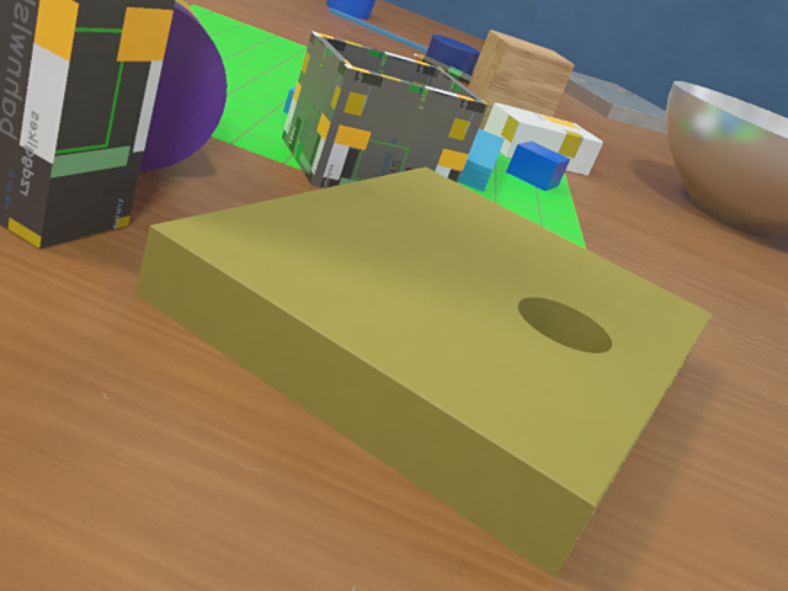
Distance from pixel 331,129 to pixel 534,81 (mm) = 267
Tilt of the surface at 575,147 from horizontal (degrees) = 90
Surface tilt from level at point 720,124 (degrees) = 81
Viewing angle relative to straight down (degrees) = 65
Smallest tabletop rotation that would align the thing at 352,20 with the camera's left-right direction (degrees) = 21
